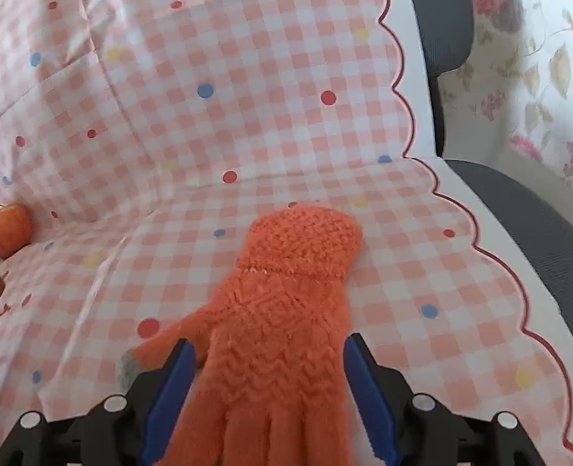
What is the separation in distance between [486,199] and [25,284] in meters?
0.433

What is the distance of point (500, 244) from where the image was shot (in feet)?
0.597

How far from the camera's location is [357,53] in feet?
0.834

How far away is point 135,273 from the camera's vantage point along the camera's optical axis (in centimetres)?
19.9

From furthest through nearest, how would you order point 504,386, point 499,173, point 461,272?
point 499,173, point 461,272, point 504,386

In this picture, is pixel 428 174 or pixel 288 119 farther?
pixel 288 119

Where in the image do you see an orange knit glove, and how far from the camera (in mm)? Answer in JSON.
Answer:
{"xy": [277, 357], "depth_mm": 131}

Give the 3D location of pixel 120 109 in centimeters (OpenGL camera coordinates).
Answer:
(-16.2, 12.9, -25.6)

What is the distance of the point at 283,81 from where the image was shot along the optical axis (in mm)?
269

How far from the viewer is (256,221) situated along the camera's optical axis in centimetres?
20.5

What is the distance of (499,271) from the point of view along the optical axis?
165 mm

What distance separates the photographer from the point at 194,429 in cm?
10.5

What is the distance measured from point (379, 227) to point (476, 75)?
0.473 meters

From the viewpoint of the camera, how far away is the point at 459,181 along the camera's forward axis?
0.820 feet

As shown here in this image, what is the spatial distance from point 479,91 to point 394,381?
59.2cm

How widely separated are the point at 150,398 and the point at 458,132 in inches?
26.93

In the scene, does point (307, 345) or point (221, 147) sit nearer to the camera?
point (307, 345)

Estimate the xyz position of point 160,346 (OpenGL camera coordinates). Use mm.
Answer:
(-63, -56, -136)
